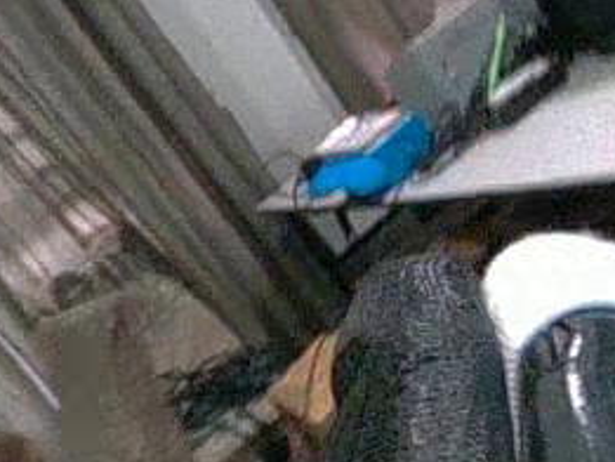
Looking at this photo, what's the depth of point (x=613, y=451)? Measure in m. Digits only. 0.064
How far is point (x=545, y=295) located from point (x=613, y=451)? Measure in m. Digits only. 0.021
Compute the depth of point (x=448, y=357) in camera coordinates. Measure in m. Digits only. 0.074
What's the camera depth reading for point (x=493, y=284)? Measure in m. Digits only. 0.089
